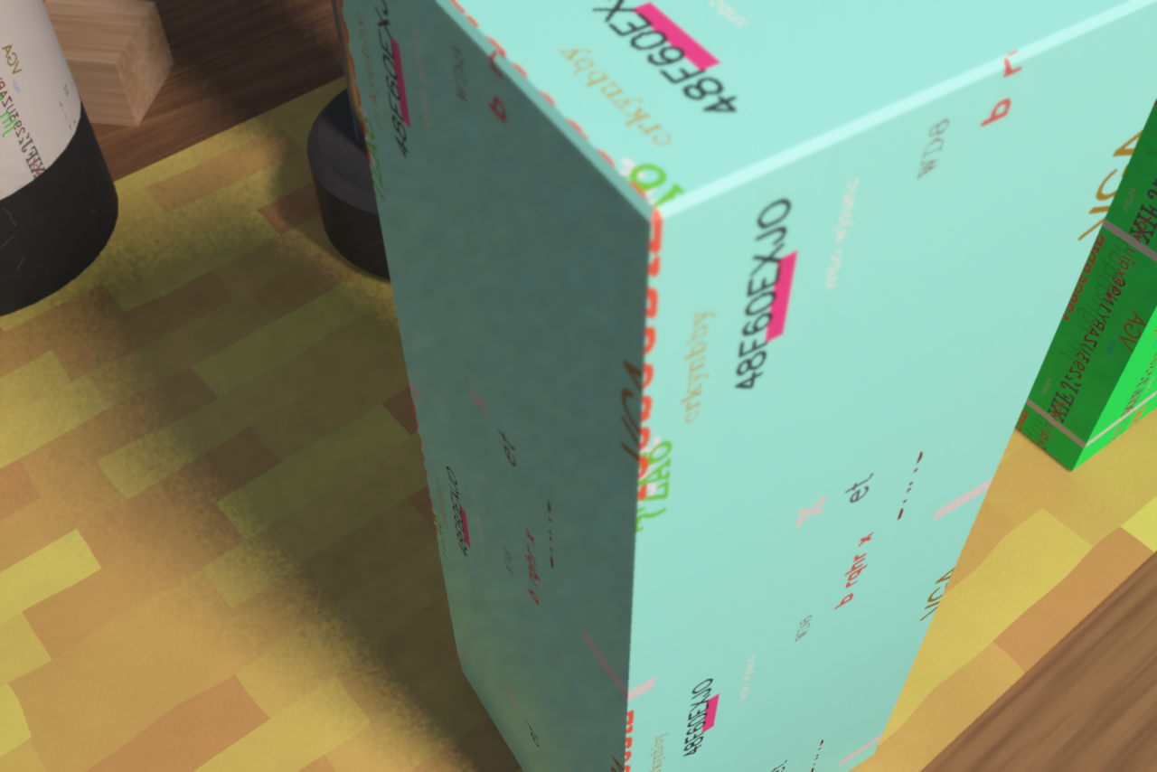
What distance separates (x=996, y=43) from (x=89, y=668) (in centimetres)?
26.3

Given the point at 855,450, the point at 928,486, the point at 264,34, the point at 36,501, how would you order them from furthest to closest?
the point at 264,34 > the point at 36,501 > the point at 928,486 > the point at 855,450

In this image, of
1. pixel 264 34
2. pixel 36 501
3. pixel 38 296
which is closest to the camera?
pixel 36 501

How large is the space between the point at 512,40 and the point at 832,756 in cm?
19.2

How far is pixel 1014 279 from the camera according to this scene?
15.4 centimetres

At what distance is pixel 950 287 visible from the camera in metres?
0.15

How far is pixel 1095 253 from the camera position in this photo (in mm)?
292

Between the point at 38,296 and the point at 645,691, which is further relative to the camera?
the point at 38,296

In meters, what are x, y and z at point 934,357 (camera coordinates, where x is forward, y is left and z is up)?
(0.157, -0.045, 0.004)

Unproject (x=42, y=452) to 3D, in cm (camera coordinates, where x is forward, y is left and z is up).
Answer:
(34.4, 15.0, -1.9)

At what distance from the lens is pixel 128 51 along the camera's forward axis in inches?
16.80

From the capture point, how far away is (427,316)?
7.32 inches

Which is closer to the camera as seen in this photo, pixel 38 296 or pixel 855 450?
pixel 855 450

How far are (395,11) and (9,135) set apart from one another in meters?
0.25

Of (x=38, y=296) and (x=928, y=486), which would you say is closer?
(x=928, y=486)

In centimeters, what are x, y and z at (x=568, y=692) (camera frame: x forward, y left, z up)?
(21.0, 0.2, -5.2)

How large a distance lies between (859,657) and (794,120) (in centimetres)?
13.9

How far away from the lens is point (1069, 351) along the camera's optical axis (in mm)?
314

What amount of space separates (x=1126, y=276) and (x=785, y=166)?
0.681 feet

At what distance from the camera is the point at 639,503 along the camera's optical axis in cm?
14.0

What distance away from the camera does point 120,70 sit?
1.386 feet

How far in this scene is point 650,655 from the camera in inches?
6.76

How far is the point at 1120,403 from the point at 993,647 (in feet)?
0.24
